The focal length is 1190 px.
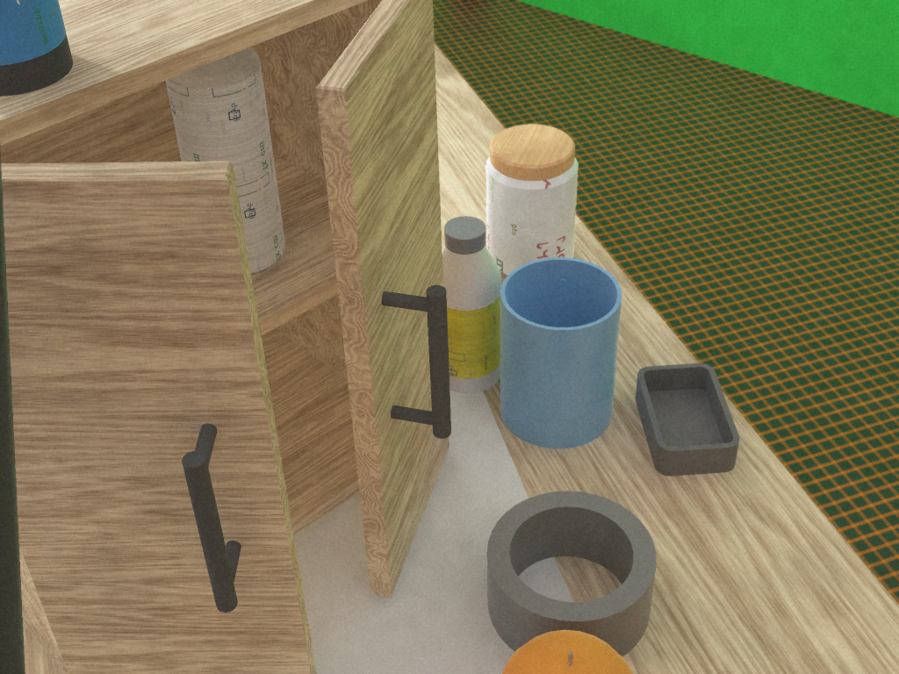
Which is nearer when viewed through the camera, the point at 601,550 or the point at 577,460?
the point at 601,550

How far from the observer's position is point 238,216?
50.3 cm

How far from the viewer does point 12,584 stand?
436 mm

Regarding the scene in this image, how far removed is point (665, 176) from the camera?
9.334 ft

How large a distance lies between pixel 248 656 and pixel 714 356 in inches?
69.59

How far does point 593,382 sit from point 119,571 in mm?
355

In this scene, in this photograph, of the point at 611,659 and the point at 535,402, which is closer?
the point at 611,659

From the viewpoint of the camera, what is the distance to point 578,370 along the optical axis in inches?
32.54

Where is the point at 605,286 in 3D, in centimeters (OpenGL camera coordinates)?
(11.2, 3.6, -85.7)

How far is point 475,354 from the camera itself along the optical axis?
2.940ft

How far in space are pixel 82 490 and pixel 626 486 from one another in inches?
15.52

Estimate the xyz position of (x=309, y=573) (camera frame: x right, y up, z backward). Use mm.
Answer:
(-92, -156, -786)

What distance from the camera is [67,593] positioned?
65.1cm

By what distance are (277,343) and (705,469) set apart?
34.9cm

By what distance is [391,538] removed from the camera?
0.742 m

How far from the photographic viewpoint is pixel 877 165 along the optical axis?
2.859m

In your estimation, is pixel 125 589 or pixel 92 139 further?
pixel 92 139
